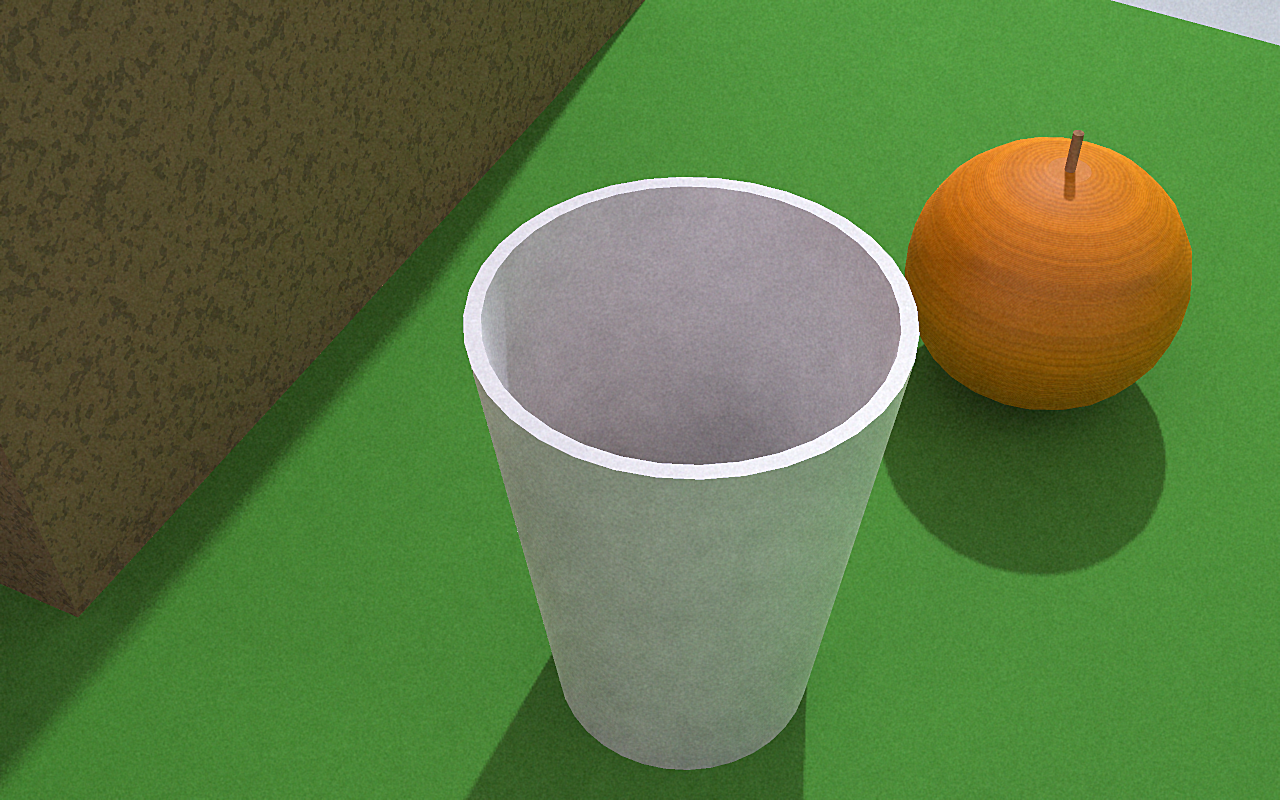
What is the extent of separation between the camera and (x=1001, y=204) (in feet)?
1.123

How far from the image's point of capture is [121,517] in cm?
33.7

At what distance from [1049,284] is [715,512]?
13.6 cm

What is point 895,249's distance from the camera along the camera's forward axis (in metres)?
0.424

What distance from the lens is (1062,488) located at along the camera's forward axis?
0.358 meters

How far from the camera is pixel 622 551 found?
9.62 inches

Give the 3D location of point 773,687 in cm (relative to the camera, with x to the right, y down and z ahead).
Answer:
(2.6, 5.6, 28.8)

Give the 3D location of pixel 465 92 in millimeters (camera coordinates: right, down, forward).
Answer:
(-50, -88, 425)

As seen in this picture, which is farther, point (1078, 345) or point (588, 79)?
point (588, 79)

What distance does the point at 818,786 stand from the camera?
0.989 feet

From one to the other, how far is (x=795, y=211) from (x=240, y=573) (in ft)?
0.514

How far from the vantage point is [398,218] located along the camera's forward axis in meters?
0.411

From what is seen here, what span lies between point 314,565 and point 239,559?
18 millimetres

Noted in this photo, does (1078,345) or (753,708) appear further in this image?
(1078,345)

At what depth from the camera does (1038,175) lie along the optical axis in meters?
0.344

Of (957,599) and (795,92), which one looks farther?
(795,92)

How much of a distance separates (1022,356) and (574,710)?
5.13 inches

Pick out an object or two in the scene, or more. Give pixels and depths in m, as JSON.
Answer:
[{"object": "cup", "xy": [692, 377], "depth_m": 0.305}]
